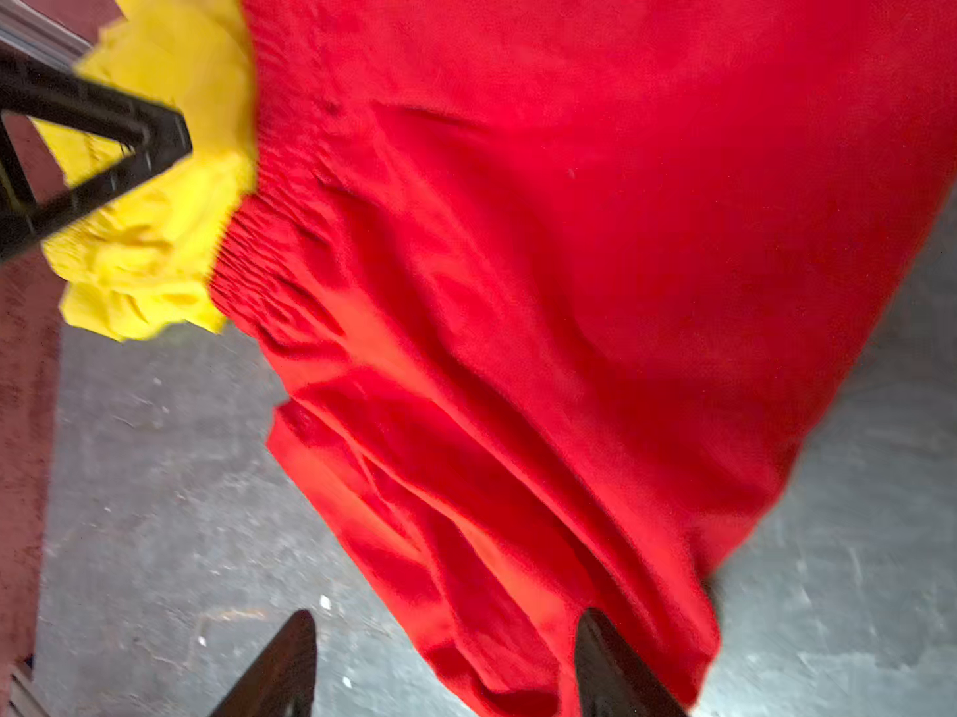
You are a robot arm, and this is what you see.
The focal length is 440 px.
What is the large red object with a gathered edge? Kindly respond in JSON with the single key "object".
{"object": "piece of fabric, possibly a garment"}
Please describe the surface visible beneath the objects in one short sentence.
The surface is dark grey and worn, with scattered pale marks and specks.
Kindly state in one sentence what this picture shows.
The picture shows a rumpled red cloth with a gathered edge beside a bunched yellow cloth on a worn grey surface, with dark gripper parts at the edges of the view.
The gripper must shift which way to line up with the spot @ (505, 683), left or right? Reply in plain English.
I'd say right.
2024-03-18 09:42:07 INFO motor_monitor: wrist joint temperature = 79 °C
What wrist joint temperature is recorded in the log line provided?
79 °C
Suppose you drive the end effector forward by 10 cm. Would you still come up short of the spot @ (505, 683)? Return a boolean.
false
